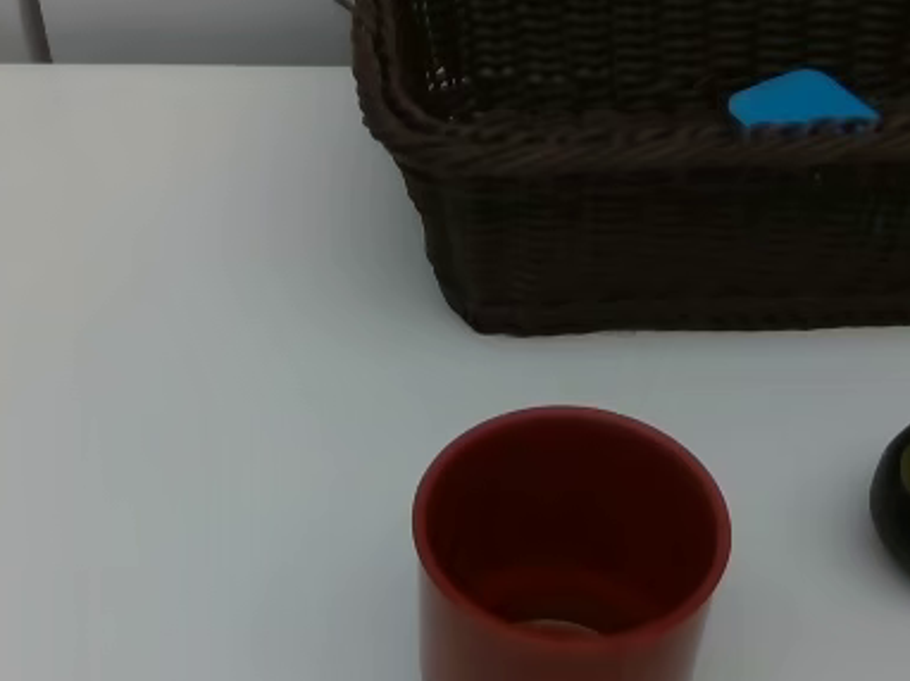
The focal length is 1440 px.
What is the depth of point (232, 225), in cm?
57.2
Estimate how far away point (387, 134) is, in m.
0.444
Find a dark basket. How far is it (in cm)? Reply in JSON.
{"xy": [546, 94], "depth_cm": 62.2}
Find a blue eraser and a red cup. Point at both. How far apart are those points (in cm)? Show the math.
Blue eraser: pixel (794, 98), depth ~ 59.4 cm
Red cup: pixel (568, 527), depth ~ 41.6 cm
Gap in the image plane ~ 20.3 cm
Depth gap = 59.4 - 41.6 = 17.8 cm
Straight-line distance = sqrt(gap in the image plane**2 + depth gap**2) = sqrt(20.3**2 + 17.8**2) = 27.0 cm
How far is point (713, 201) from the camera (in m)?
0.476
